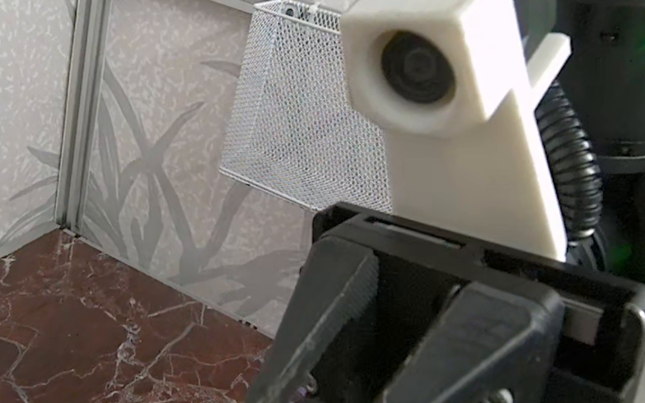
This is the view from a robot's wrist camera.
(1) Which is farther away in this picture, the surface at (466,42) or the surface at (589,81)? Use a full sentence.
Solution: Of the surface at (466,42) and the surface at (589,81), the one farther from the camera is the surface at (589,81).
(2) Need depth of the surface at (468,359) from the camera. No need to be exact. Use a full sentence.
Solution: The depth at the surface at (468,359) is 6 in.
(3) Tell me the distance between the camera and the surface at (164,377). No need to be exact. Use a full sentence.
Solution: The distance between the lens and the surface at (164,377) is 23 in.
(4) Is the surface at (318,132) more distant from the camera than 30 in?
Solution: no
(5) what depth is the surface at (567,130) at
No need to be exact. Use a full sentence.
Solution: The depth at the surface at (567,130) is 7 in.
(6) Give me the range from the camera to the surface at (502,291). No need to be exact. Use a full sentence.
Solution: Looking through the camera, the surface at (502,291) is about 6 in away.
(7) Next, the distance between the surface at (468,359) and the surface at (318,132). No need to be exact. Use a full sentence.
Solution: In the real scene, the surface at (468,359) and the surface at (318,132) are separated by 18 in, point to point.
